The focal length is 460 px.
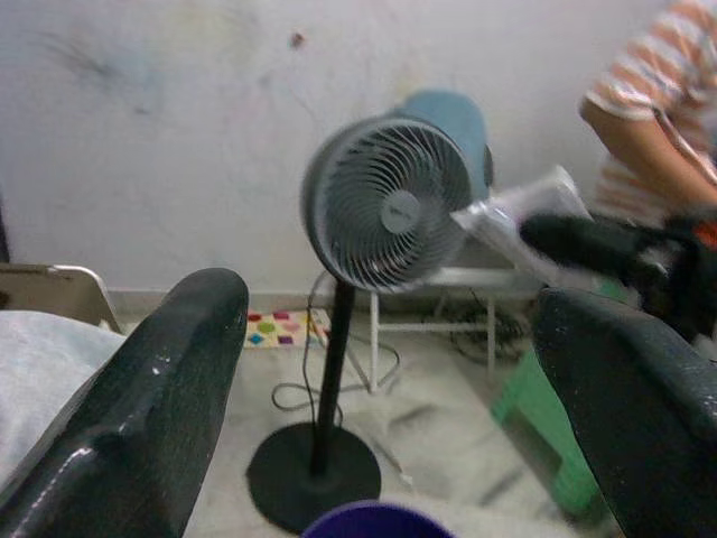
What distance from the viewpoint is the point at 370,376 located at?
1276 millimetres

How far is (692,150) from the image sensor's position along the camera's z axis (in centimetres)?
84.4

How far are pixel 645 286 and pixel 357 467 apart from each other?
0.918 m

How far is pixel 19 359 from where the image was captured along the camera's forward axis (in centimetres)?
19.6

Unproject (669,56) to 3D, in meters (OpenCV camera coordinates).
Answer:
(0.541, -0.374, 0.800)

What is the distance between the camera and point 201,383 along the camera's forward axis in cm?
7.2

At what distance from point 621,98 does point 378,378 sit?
35.87 inches

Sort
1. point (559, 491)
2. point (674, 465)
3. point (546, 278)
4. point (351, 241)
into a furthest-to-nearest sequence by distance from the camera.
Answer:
point (559, 491) > point (351, 241) > point (546, 278) > point (674, 465)

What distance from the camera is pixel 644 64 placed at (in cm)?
82.3

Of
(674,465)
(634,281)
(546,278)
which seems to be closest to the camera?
(674,465)

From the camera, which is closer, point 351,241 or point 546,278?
point 546,278

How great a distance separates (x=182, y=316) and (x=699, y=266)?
0.769 feet

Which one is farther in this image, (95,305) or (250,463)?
(250,463)

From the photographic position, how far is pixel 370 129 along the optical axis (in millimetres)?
608

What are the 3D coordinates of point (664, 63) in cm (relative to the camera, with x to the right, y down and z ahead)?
(53.7, -36.5, 80.5)

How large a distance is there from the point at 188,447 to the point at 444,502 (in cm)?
107.3

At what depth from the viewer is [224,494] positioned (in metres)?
0.922

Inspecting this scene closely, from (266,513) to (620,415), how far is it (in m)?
0.966

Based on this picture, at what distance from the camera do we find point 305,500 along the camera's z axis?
0.925 metres

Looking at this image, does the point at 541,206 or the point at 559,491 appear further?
the point at 559,491

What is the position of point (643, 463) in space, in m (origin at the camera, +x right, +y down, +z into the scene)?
(0.041, 0.028, 0.066)

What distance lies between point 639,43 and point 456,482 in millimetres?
982

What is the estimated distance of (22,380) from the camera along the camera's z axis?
0.181 metres
